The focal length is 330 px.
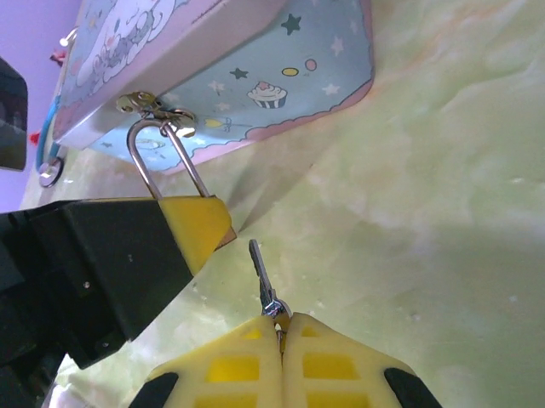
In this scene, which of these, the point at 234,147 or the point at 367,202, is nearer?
the point at 367,202

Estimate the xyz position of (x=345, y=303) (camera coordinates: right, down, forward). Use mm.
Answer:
(27, 39, 129)

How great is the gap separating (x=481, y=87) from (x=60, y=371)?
368 mm

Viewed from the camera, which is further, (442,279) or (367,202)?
(367,202)

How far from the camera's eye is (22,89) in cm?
15.2

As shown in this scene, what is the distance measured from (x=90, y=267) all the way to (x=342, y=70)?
0.123 meters

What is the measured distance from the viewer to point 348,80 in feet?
0.443

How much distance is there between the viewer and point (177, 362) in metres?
0.068

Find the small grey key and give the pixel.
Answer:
[261,272]

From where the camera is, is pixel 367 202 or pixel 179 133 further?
pixel 179 133

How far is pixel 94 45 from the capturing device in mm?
185

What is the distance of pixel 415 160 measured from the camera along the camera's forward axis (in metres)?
0.124

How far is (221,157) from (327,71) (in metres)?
0.097

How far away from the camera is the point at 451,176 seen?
114 millimetres

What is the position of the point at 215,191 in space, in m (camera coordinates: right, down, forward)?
(-0.036, -0.008, 0.202)

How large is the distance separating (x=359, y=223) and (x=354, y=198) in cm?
1.1

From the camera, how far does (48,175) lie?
17.51 inches

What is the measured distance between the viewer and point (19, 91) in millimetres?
149
